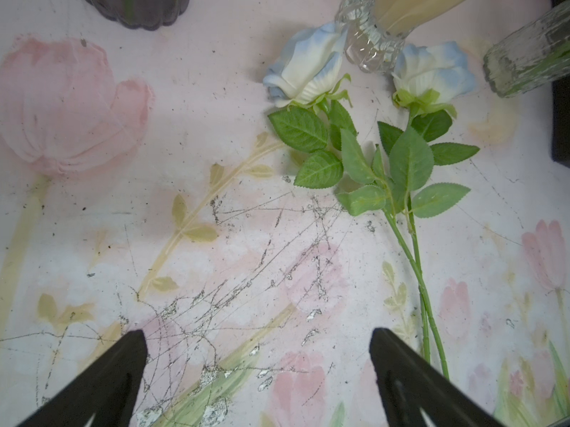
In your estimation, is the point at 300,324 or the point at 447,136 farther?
the point at 447,136

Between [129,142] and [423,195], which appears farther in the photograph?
[423,195]

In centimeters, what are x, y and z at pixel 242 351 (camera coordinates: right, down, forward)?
(-4.0, 11.6, 21.5)

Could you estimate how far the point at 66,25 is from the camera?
0.174 m

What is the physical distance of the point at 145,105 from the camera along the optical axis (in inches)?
7.69

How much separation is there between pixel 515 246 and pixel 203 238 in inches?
17.12

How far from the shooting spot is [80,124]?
0.175m

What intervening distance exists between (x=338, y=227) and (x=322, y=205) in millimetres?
29

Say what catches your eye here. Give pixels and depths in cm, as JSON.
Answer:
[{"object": "mat", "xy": [105, 240], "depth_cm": 17.7}]

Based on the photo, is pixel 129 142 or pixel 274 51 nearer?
pixel 129 142

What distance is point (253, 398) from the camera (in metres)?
0.217

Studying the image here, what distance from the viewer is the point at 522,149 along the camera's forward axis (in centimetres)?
40.9

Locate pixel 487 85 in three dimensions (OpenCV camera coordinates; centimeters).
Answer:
(29.8, -17.9, 39.0)

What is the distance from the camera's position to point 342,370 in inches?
10.05

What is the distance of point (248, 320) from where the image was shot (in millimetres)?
220

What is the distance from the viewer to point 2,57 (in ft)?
0.512

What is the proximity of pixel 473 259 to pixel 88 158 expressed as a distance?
0.448m

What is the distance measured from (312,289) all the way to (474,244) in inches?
9.68
